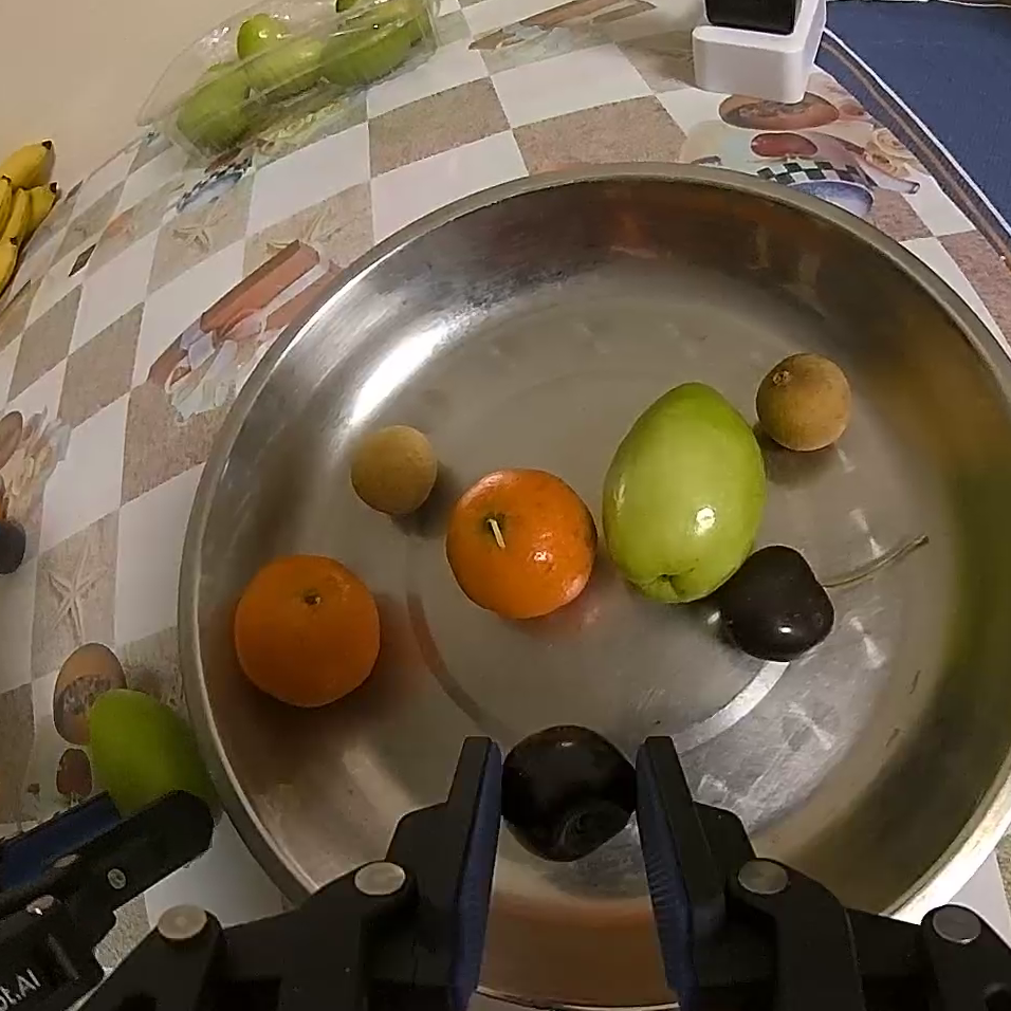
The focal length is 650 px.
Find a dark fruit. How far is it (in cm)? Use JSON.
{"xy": [566, 801], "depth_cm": 11.5}
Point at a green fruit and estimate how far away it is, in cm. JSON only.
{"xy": [683, 481], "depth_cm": 13.6}
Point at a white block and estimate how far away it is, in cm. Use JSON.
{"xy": [731, 61], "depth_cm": 19.8}
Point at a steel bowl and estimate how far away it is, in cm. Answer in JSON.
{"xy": [519, 324], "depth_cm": 19.6}
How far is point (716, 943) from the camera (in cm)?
7.0
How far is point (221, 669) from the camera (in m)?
0.160
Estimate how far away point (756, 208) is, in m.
0.161
